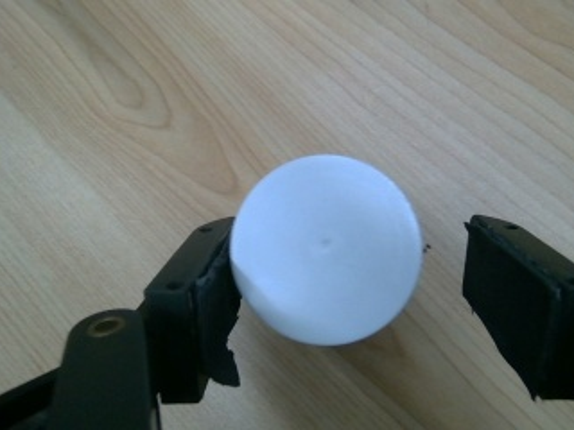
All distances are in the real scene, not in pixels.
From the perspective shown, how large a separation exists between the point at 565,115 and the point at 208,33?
0.138 meters

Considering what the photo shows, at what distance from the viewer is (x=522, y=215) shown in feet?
0.422

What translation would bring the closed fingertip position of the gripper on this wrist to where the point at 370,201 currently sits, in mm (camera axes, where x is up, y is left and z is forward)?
(10, 0, -25)

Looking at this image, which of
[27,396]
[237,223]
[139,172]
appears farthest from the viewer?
[139,172]

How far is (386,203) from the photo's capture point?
0.085 meters

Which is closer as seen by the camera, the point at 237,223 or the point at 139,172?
the point at 237,223

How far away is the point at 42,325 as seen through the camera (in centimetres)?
14.0

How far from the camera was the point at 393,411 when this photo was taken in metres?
0.122

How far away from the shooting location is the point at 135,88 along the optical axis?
153mm

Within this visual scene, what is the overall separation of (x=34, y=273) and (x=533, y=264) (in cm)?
15.4

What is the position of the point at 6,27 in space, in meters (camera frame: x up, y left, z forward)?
(0.074, 0.110, 0.164)

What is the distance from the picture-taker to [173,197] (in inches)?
5.65

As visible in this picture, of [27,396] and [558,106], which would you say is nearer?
[27,396]

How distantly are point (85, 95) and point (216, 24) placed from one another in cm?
5.7

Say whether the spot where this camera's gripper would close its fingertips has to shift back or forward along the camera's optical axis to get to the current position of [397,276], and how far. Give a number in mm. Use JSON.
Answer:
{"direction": "back", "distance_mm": 28}

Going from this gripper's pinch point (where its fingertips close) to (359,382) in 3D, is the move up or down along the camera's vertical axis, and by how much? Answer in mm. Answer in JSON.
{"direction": "down", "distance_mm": 48}

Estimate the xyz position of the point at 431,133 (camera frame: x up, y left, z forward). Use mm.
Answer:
(30, -52, 137)

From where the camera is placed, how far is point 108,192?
0.480 feet

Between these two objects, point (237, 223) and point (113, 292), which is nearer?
point (237, 223)

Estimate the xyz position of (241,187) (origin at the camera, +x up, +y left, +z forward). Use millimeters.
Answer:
(10, 16, 141)

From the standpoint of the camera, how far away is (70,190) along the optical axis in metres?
0.148

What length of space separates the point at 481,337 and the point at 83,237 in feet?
0.464

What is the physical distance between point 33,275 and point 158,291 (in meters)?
0.103

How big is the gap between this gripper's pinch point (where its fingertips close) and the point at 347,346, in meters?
0.040

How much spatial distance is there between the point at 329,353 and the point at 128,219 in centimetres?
8.4

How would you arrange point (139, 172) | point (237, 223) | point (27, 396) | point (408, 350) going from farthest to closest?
point (139, 172) → point (408, 350) → point (237, 223) → point (27, 396)

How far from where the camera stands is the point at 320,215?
8.8cm
